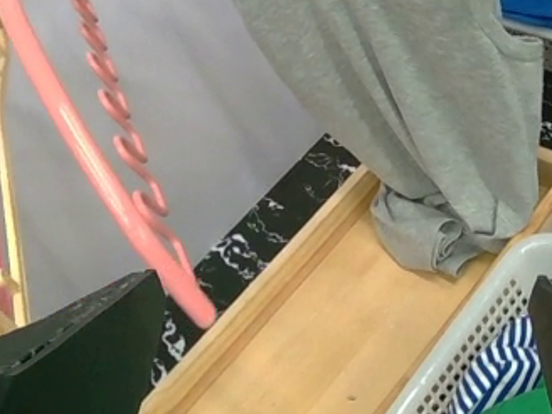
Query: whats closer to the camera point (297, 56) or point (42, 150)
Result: Point (297, 56)
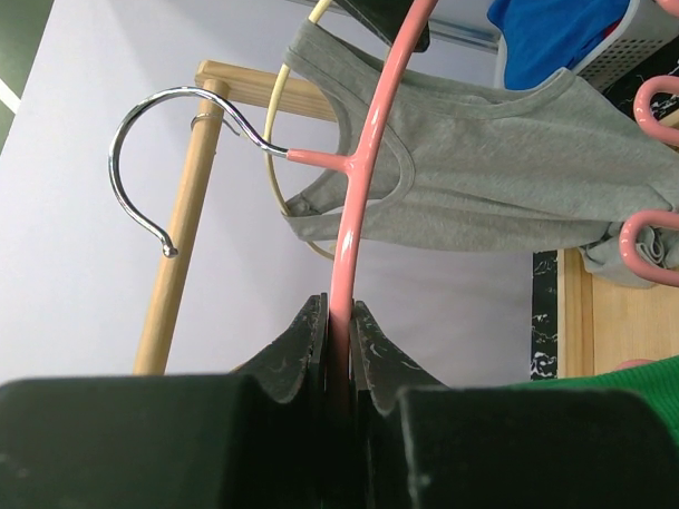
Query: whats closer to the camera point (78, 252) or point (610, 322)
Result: Point (610, 322)
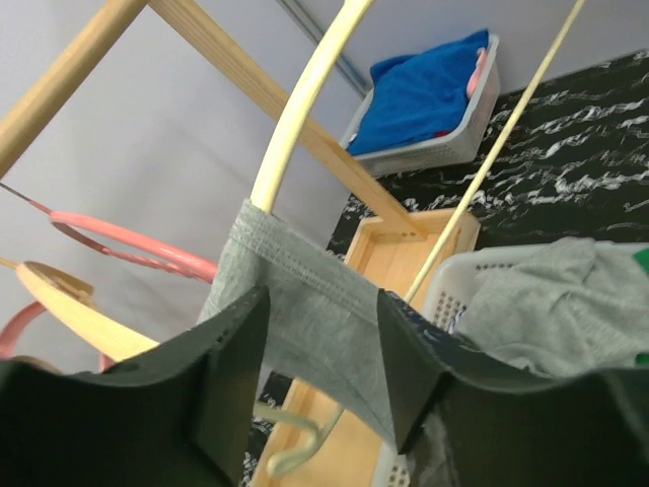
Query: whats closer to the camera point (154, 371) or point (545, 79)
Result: Point (154, 371)
